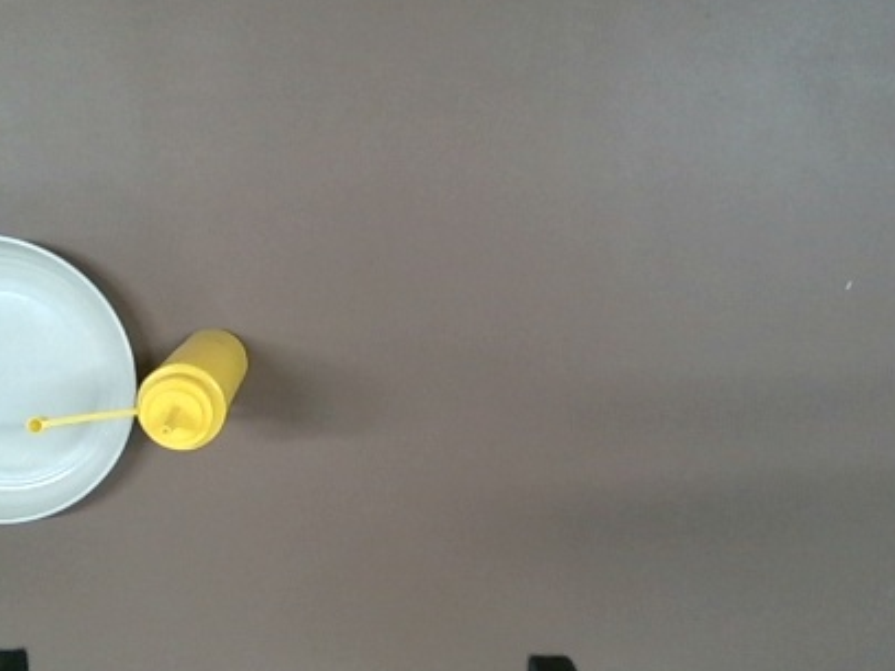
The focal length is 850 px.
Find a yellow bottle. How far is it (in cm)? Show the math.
Position in the image: (183, 404)
Endpoints: (157, 370), (227, 405)
Span in the image = √((227 - 157)² + (405 - 370)²) = 78 px
Actual span ≈ 4.1 cm
Distance = focal length · actual span / span in the image = 850 · 4.1 / 78 = 44.7 cm
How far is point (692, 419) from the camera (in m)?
0.596
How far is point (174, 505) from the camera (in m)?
0.607
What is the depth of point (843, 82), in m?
0.555
